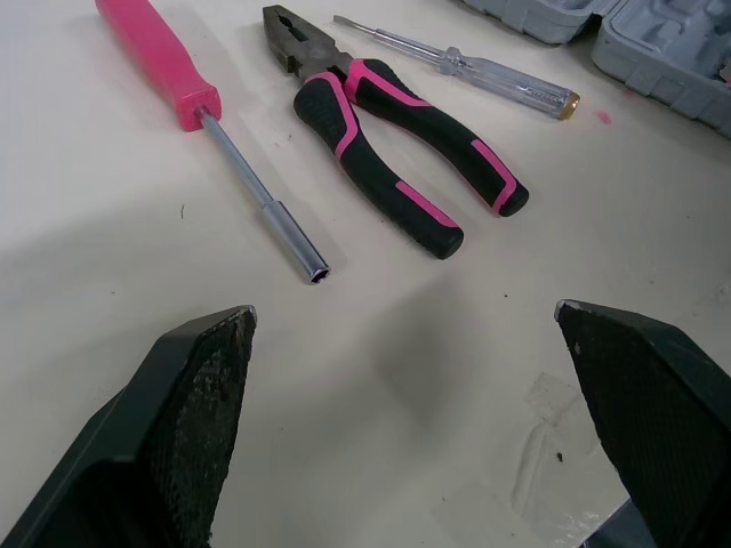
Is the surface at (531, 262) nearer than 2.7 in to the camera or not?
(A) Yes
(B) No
(B)
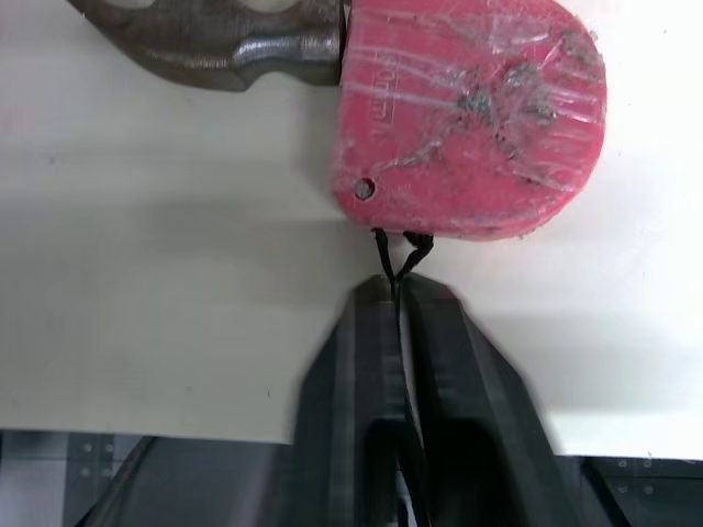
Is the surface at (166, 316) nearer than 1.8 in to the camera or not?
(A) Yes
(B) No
(B)
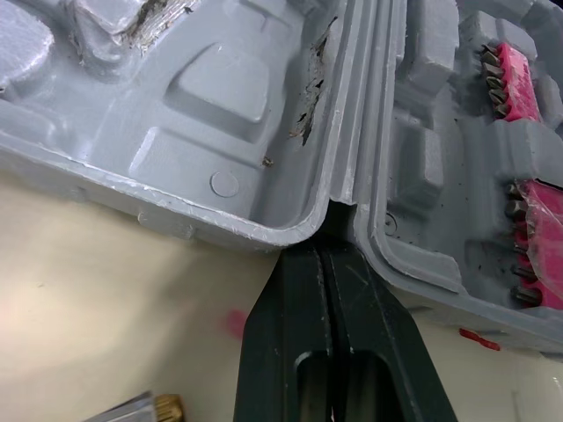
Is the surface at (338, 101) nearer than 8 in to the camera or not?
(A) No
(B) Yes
(B)
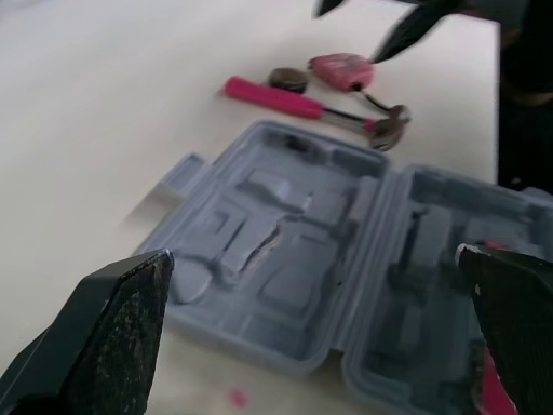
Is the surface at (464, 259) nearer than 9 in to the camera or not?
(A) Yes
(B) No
(A)
